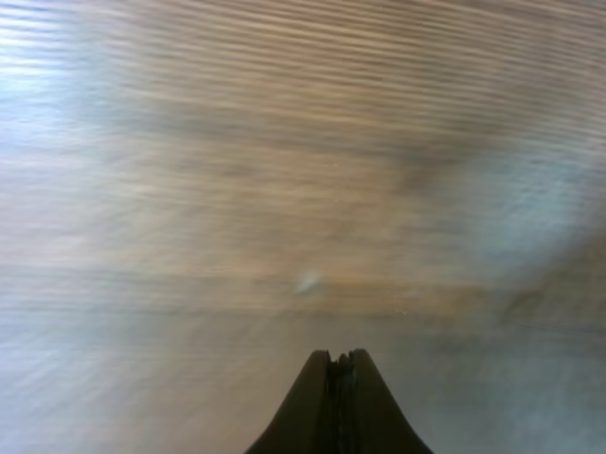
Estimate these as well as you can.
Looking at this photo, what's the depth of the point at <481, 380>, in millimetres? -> 150 millimetres.
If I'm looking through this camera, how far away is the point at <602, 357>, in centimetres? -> 15.3 centimetres.
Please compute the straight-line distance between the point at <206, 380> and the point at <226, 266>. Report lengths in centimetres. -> 4.1 centimetres.
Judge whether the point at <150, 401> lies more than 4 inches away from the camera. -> Yes.
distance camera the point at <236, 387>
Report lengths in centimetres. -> 14.2 centimetres.
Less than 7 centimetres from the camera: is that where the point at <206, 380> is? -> No.
